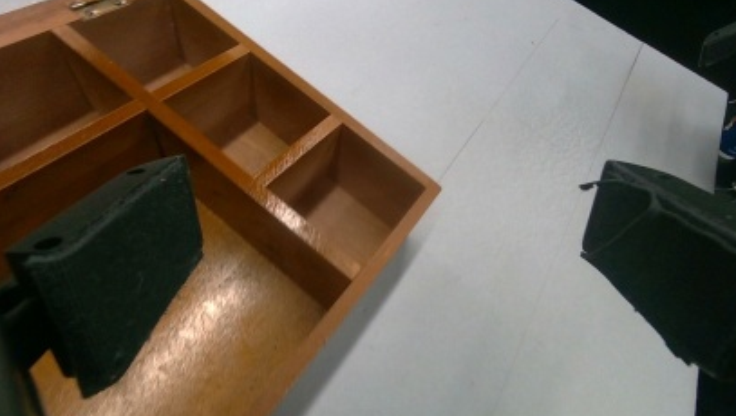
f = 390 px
In this picture, how far from the camera is the spot at (523, 104)? Tell me briefly. -> I'd estimate 0.332 m.
What depth would a depth sensor at the camera report for the spot at (306, 315)? Tell me briefly. -> Depth: 0.196 m.
Tell me the distance from the camera to the spot at (516, 178). Tell me briefly. -> 0.285 m, roughly.
Report the depth difference of the spot at (489, 33) with respect to the spot at (156, 357). Tell me briefly. -> 0.201 m more distance.
Need depth of the spot at (474, 185) from the camera. Tell me briefly. -> Around 0.271 m.
The spot at (489, 105) — depth? Tell me briefly. -> The camera is 0.318 m from the spot at (489, 105).
What's the length of the vector from the spot at (489, 105) to the spot at (516, 178)? Tell me briefly. -> Around 0.070 m.
